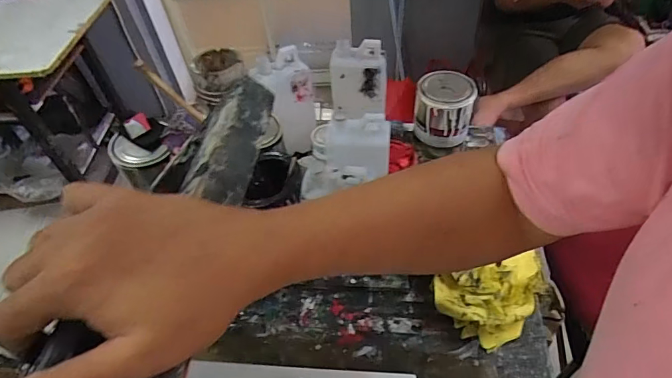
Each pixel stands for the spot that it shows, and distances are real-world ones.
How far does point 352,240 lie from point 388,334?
412mm

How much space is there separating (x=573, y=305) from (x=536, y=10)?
1.123 meters

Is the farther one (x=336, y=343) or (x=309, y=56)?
(x=309, y=56)

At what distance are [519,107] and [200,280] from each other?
146.9cm

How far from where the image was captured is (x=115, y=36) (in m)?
2.007

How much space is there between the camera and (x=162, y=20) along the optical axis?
229.8 centimetres

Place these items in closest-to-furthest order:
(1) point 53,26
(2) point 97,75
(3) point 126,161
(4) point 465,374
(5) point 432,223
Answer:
(5) point 432,223 → (4) point 465,374 → (3) point 126,161 → (1) point 53,26 → (2) point 97,75

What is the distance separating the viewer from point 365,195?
0.290 meters

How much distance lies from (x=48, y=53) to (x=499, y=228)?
5.673 ft

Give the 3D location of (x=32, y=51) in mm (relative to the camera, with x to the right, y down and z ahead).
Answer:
(-1060, -481, 1553)

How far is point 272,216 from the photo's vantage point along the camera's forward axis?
26.6 centimetres

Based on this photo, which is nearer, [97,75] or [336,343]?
[336,343]

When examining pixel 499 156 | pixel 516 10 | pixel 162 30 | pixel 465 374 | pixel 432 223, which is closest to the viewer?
pixel 432 223

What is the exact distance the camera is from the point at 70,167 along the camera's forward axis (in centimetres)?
168.3

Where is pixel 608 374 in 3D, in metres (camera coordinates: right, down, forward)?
(0.196, 0.133, 0.291)

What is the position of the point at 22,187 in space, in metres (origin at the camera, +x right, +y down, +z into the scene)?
(-1.289, -0.004, 1.825)

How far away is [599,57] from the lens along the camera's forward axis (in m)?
1.387

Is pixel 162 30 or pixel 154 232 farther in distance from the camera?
pixel 162 30

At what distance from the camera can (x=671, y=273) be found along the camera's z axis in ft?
0.778

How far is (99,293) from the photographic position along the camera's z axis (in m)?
0.206

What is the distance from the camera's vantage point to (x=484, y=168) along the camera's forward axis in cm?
32.8

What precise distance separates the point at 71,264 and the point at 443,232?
0.223 m

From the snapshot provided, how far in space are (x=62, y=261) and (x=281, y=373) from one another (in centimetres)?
46.4
